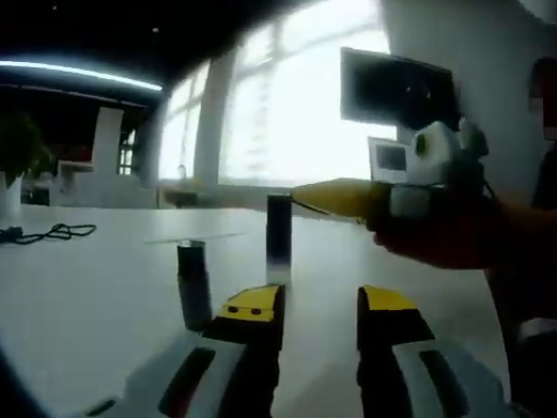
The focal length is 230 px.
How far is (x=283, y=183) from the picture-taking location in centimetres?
167.7

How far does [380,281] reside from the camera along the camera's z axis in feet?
1.035

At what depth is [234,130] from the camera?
2083 millimetres

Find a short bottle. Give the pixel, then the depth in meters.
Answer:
(194,284), 0.172 meters

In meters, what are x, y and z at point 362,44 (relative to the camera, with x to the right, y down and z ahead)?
(0.536, -1.114, 1.160)

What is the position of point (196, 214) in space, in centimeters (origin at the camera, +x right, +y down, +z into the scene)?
(-34.7, 2.6, 91.1)

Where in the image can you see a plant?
[5,156]

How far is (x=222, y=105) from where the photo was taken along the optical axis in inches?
88.38

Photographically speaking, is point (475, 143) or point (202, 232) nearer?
point (475, 143)

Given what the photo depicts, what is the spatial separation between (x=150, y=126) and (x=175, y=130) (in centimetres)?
154.2

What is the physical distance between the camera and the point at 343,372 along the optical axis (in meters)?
0.142

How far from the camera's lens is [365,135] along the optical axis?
4.004 feet

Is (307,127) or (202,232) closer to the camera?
(202,232)

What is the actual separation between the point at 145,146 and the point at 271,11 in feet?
12.279

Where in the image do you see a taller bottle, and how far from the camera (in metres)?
(278, 237), 0.280 metres

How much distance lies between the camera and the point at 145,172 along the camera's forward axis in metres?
4.179

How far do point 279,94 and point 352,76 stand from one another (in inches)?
38.28

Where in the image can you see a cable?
(14,233)

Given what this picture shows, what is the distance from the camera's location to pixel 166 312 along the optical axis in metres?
0.217

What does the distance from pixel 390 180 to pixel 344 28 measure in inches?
49.61
